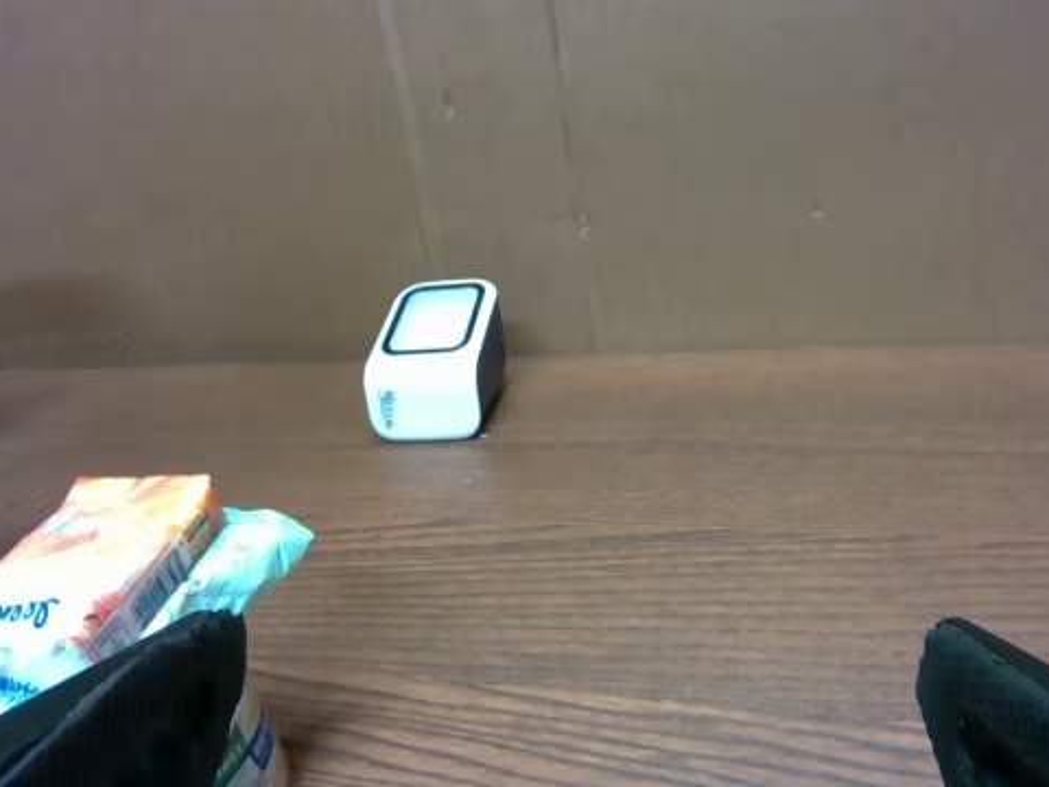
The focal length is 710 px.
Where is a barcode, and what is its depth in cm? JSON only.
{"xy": [169, 578], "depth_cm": 23.3}
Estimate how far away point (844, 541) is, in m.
0.380
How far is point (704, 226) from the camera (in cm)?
58.6
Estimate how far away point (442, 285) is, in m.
0.588
